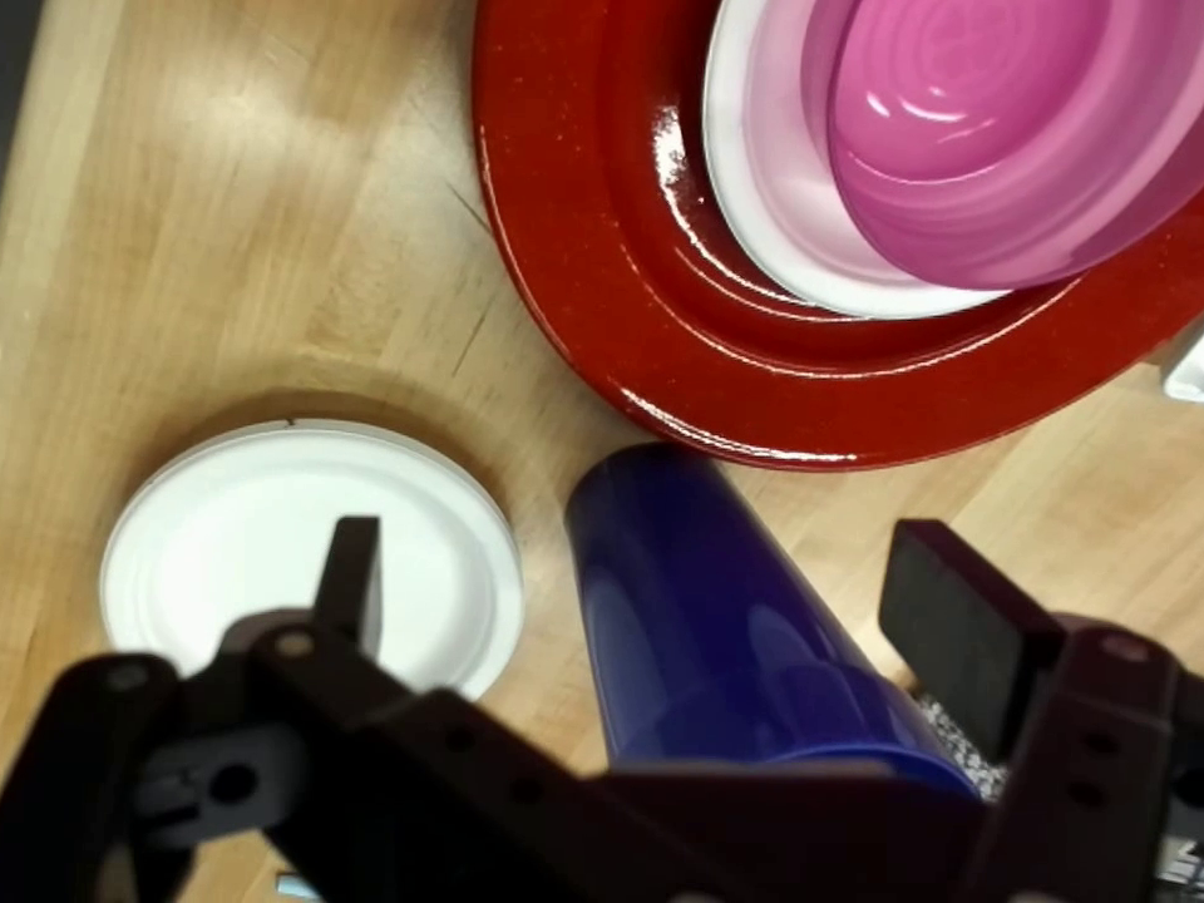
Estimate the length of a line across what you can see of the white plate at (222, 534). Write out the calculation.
Real size ≈ 14.3 cm
Edge pixels: (113, 534), (520, 569)
Size in pixels = √((520 - 113)² + (569 - 534)²) = 409 px
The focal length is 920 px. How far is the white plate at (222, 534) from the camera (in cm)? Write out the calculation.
Distance = focal length · real size / size in pixels = 920 · 14.3 / 409 = 32.2 cm
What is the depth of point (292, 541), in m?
0.34
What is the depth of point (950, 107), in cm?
27.4
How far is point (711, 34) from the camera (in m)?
0.24
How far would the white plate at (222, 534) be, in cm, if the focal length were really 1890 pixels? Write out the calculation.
Distance = focal length · real size / size in pixels = 1890 · 14.3 / 409 = 66.1 cm
